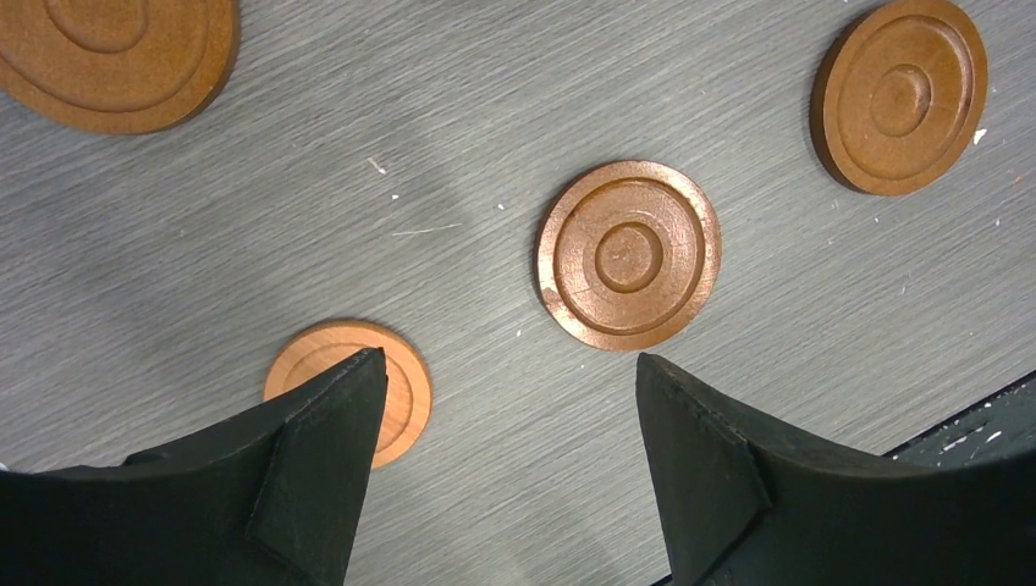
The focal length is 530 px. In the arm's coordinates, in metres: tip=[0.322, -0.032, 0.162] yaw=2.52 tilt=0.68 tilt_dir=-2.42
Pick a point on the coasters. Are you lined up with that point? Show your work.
Coasters: pixel (629, 256)
Where the gripper would land if lowered straight down: (466, 273)
Error right in the image ≈ 0.093 m
Error up in the image ≈ 0.008 m
Image right, in the arm's axes = (cos(yaw), sin(yaw)) = (cos(2.52), sin(2.52)) = (-0.813, 0.582)
Image up, in the arm's axes = (-sin(yaw), cos(yaw)) = (-0.582, -0.813)
Move = error right * image right + error up * image up = 0.093 * (-0.813, 0.582) + 0.008 * (-0.582, -0.813) = (-0.080, 0.048) m
Goal = tip + move = (0.322, -0.032) + (-0.080, 0.048) = (0.242, 0.016) m
Distance to move = sqrt((-0.080)^2 + 0.048^2) = 0.093 m
Lined up (within 0.02 m)? 0.093 >= 0.02, so no
